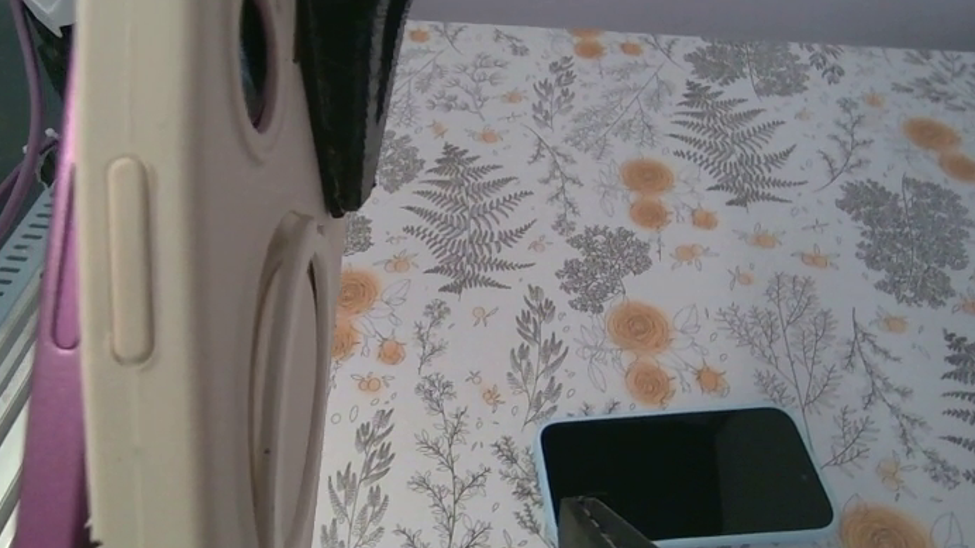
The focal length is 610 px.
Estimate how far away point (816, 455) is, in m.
0.34
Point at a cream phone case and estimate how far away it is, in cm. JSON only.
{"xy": [207, 303], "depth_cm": 5.4}
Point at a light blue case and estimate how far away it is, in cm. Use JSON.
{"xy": [800, 536], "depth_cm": 31.1}
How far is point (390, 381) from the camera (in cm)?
38.4
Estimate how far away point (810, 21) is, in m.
0.59
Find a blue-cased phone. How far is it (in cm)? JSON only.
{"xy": [705, 474], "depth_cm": 32.9}
